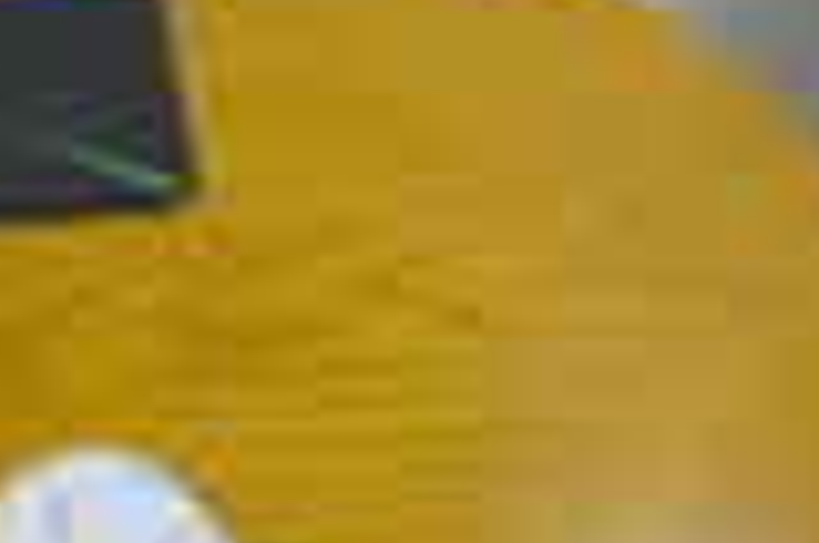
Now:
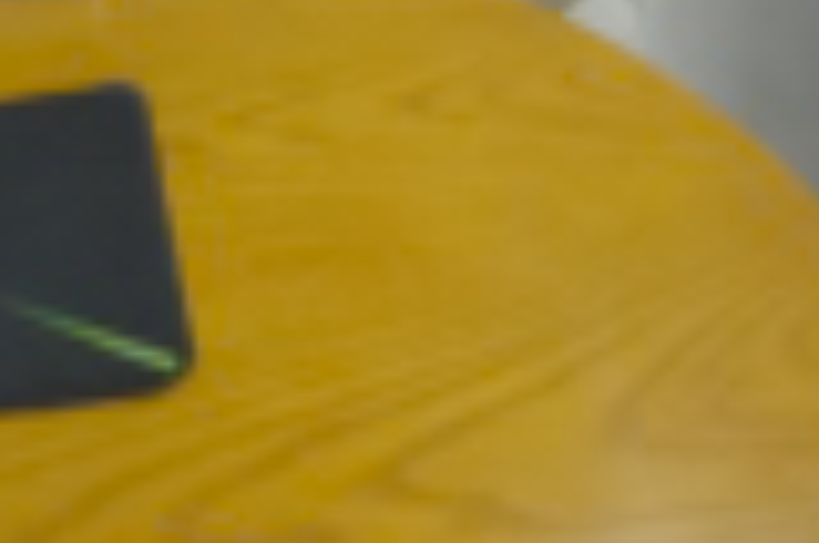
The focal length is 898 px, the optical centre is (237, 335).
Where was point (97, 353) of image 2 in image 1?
[109, 179]
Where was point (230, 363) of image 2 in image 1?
[230, 192]
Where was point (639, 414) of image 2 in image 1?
[607, 255]
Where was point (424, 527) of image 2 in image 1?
[405, 326]
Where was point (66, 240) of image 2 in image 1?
[84, 93]
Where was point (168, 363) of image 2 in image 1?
[176, 188]
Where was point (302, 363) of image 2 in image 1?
[296, 194]
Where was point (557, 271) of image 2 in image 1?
[533, 139]
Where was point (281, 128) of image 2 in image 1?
[283, 17]
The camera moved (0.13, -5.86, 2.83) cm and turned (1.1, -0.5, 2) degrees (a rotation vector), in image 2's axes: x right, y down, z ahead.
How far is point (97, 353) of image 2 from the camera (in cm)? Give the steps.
Same point in image 1: (109, 179)
Lens distortion: small
Without the rotation = (109, 179) rotated by (-1.1, 0.5, -2) degrees = (112, 201)
Parallax in y = 201 - 353 = -152 px
Pixels from centre = 201 - 335 = -134 px
Depth = (focal length * move down - pixels from centre * move ahead) / parallax = (898 * (-5.86) - (-134) * 2.83) / (-152) = (-5262.28 - (-379.22)) / (-152) = -4883.06 / (-152) = 32.1 cm
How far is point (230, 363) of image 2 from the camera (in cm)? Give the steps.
Same point in image 1: (230, 192)
Lens distortion: small
Without the rotation = (230, 192) rotated by (-1.1, 0.5, -2) degrees = (233, 210)
Parallax in y = 210 - 363 = -153 px
Pixels from centre = 210 - 335 = -125 px
Depth = (focal length * move down - pixels from centre * move ahead) / parallax = (898 * (-5.86) - (-125) * 2.83) / (-153) = (-5262.28 - (-353.75)) / (-153) = -4908.53 / (-153) = 32.1 cm
